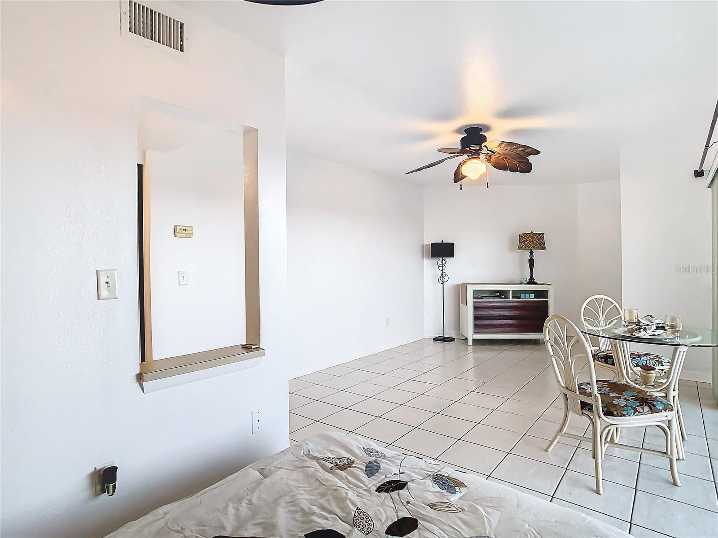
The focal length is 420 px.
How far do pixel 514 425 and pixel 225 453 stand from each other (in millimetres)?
2121

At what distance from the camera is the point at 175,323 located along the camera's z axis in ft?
10.8

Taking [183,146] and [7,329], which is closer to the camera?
[7,329]

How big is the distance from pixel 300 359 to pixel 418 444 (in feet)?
6.74

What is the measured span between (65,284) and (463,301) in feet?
18.4

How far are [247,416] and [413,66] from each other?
2.20 metres

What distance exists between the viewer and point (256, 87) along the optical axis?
2.25 m

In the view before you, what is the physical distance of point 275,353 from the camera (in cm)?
234

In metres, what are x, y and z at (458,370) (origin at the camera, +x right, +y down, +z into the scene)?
(1.13, 1.15, 4.77)

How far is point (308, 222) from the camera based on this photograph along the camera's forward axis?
4676 millimetres

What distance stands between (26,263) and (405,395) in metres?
3.13

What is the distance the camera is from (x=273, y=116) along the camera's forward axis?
2330mm

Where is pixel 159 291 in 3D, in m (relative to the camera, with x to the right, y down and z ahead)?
(-1.52, 0.17, 3.20)

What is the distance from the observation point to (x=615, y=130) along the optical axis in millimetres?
3803

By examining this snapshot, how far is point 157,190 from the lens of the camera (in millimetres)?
3232

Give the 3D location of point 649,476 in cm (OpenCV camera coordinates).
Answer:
(164, 117, 237)

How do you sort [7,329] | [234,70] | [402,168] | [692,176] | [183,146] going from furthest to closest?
[402,168]
[692,176]
[183,146]
[234,70]
[7,329]

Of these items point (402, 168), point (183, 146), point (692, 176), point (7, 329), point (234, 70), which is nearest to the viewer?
point (7, 329)

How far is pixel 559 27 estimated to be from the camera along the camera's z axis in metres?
2.11

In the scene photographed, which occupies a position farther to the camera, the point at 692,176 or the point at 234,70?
the point at 692,176

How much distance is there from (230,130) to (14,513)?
72.0 inches

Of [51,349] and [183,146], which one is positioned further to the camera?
[183,146]

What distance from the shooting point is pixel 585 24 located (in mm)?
2080
